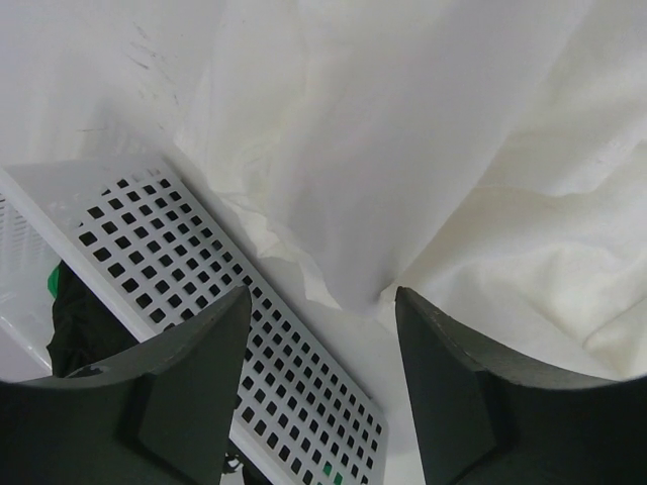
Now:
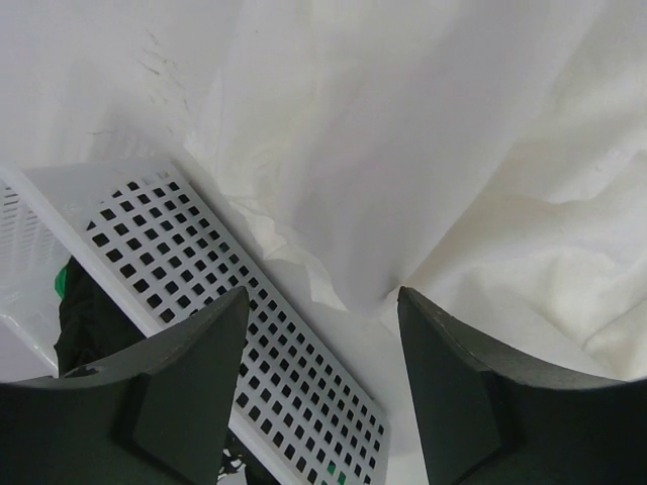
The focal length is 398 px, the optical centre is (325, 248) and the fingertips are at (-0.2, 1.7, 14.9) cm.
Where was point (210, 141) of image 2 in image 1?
[200, 137]
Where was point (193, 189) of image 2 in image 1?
[185, 186]
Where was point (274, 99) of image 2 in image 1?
[261, 91]
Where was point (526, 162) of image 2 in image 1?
[523, 153]
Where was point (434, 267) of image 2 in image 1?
[430, 263]
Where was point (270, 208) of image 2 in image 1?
[262, 205]
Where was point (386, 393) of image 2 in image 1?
[384, 392]
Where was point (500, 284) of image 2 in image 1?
[498, 281]
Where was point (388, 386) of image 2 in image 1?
[386, 385]
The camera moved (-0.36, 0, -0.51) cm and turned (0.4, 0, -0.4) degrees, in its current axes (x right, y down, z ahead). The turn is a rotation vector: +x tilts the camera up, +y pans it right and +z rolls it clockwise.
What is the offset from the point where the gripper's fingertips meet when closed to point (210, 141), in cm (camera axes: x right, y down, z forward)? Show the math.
Match in image 1: (200, 137)
Lens distortion: small
Without the rotation = (200, 137) rotated by (-0.4, 0, 0.4) degrees = (201, 139)
Shift in x = 201 - 210 = -9 px, too small to triangulate
Depth by eye: about 22.2 cm
Right of the camera = (x - centre x) * depth / focal length = (210 - 325) * 22.2 / 398 = -6.4 cm
Down from the camera = (y - centre y) * depth / focal length = (141 - 248) * 22.2 / 398 = -6.0 cm
Offset = (right, down, depth) - fingertips = (-6.4, -6.0, 22.2) - (-0.2, 1.7, 14.9) = (-6.2, -7.7, 7.3) cm
Between the fingers? no
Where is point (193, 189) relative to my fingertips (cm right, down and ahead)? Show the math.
Match in image 1: (185, 186)
Lens distortion: small
Without the rotation = (185, 186) rotated by (-0.4, 0, 0.4) degrees = (186, 188)
Shift in x = 186 - 193 = -7 px, too small to triangulate
Depth by eye: about 27.6 cm
Right of the camera = (x - centre x) * depth / focal length = (193 - 325) * 27.6 / 398 = -9.2 cm
Down from the camera = (y - centre y) * depth / focal length = (189 - 248) * 27.6 / 398 = -4.1 cm
Offset = (right, down, depth) - fingertips = (-9.2, -4.1, 27.6) - (-0.2, 1.7, 14.9) = (-9.0, -5.8, 12.7) cm
Between the fingers? no
